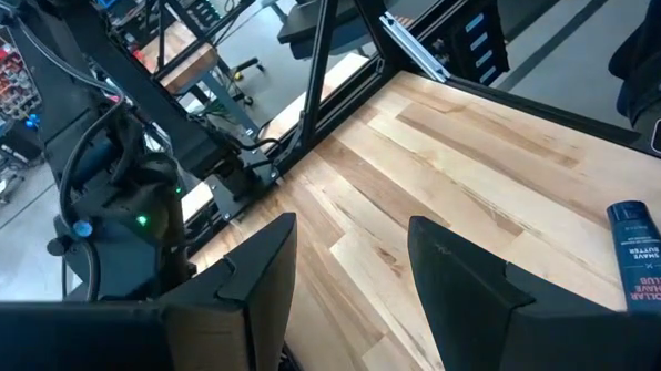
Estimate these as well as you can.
Distance between end-effector fingertips and the blue shave tube at pixel (641, 254)?
1: 27.6in
2: 12.7in
3: 129.6in
4: 59.8in
=> 2
